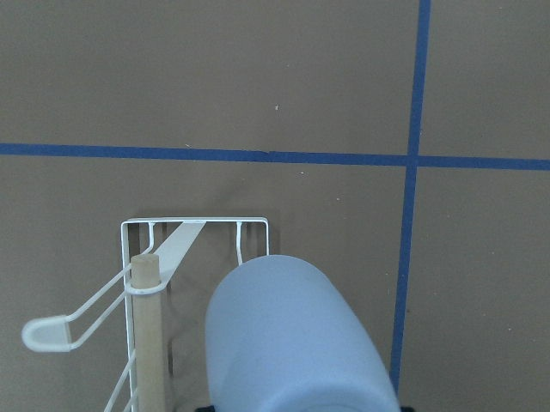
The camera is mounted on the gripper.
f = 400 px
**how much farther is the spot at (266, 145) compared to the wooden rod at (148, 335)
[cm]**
16.0 cm.

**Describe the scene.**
A smooth, light blue, cup-like object fills the bottom centre of the view, next to a white wire rack with a wooden rod. They are over a grey surface crossed by two dark blue lines.

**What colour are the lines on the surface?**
Blue

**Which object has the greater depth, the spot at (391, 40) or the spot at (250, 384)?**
The spot at (391, 40).

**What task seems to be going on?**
Probably putting a cup on a rack

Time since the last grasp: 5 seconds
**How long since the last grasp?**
5 seconds

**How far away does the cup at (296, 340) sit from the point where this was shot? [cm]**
13.9 cm.

